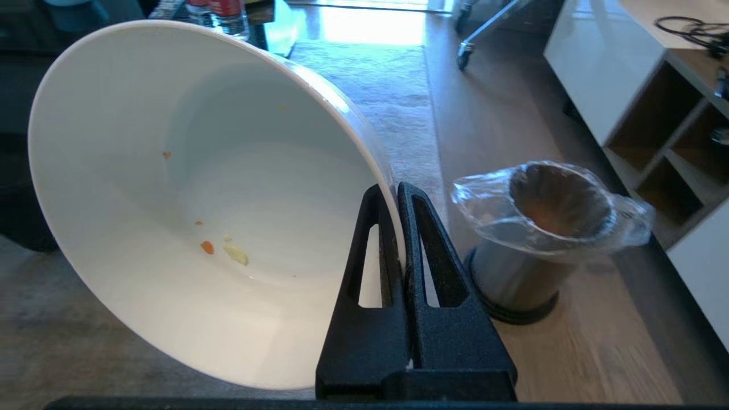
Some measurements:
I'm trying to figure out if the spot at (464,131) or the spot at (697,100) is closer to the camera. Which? the spot at (697,100)
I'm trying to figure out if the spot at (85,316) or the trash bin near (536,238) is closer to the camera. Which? the trash bin near (536,238)
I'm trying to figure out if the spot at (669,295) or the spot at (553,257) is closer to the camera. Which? the spot at (553,257)
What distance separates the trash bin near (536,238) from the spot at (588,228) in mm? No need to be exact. 147 millimeters
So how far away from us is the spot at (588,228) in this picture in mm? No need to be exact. 669 millimeters
